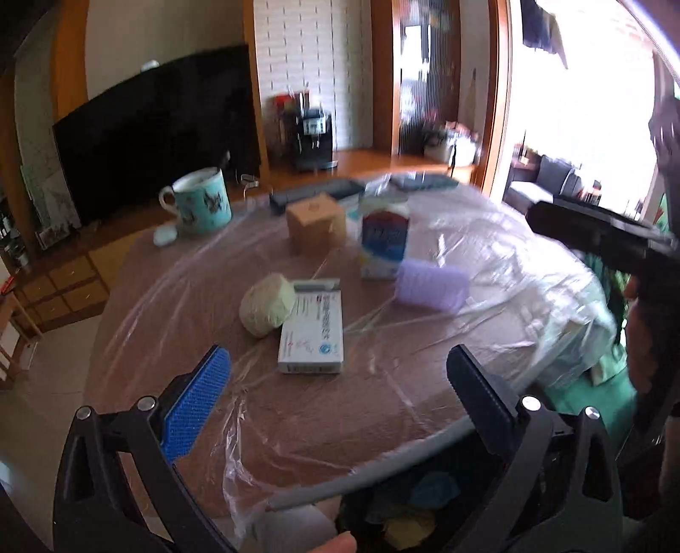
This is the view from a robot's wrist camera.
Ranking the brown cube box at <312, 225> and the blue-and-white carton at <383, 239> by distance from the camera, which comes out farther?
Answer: The brown cube box.
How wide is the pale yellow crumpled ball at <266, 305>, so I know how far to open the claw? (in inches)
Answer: ~2.2 in.
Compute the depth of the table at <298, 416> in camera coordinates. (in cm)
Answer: ~16.5 cm.
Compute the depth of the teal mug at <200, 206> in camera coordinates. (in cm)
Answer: ~32.6 cm.
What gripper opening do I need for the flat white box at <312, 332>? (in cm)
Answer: ~4.9 cm.
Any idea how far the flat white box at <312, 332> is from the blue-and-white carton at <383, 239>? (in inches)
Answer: ~4.2 in.
